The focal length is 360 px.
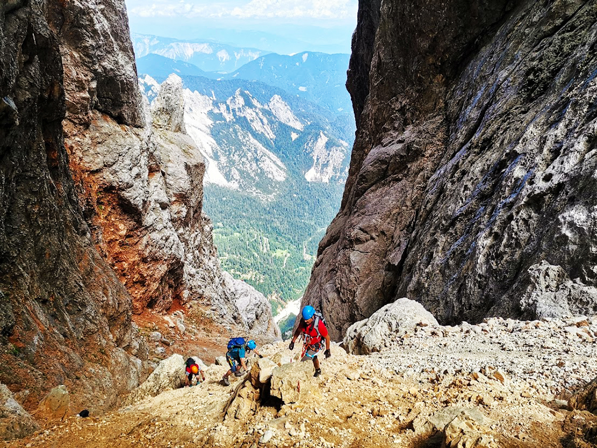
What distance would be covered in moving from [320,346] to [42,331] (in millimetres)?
7996

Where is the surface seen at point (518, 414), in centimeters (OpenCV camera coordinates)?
(400, 346, 652)

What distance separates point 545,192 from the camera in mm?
12250

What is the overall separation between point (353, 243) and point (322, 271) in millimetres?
5787

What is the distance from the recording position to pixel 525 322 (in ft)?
34.9

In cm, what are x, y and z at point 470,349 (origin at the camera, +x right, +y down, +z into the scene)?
(487, 355, 1019)

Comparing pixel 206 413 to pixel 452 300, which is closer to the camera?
pixel 206 413

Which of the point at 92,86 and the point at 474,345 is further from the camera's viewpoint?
the point at 92,86

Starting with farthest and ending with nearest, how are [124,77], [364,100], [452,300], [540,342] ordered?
[364,100] > [124,77] > [452,300] > [540,342]

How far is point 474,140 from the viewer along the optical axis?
1848cm

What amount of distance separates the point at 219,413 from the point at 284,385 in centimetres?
207

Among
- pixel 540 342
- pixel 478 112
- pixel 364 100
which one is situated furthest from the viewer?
pixel 364 100

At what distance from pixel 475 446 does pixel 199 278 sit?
101ft

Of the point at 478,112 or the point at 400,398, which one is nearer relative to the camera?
the point at 400,398

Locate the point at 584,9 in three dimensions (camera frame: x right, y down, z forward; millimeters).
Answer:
(12629, -9462, 15852)

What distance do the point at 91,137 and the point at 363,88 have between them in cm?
3101

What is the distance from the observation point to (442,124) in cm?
2481

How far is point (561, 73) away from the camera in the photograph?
1496cm

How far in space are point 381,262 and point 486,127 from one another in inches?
419

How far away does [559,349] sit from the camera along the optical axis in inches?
345

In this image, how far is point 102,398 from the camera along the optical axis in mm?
11109

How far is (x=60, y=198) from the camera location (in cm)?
1372

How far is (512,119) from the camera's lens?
16.7 meters
